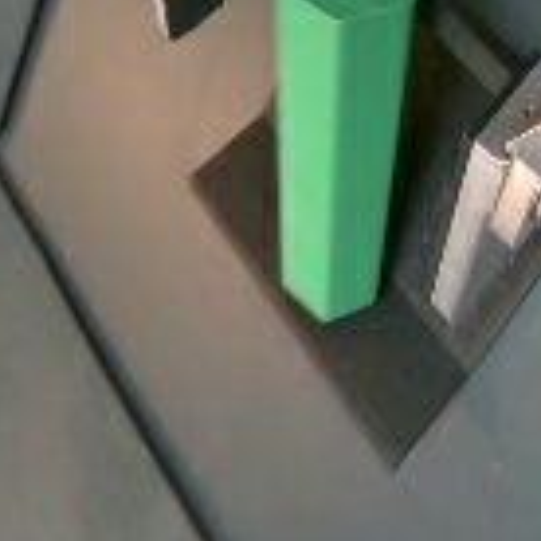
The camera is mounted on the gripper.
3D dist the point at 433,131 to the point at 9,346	25.3 cm
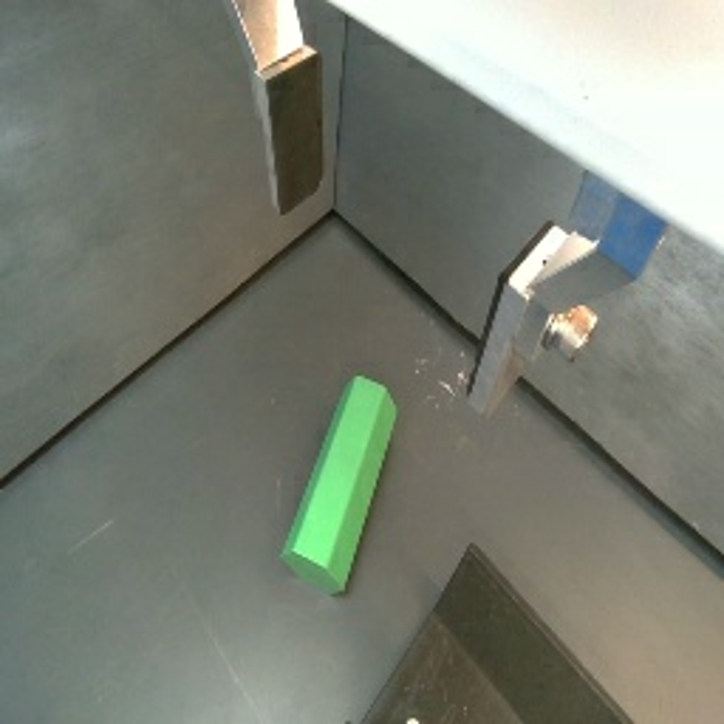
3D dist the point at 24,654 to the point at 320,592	17.6 cm
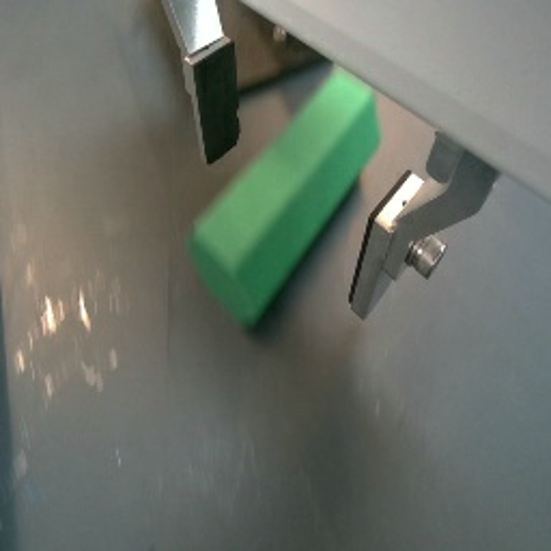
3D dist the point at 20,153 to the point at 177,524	18.1 cm
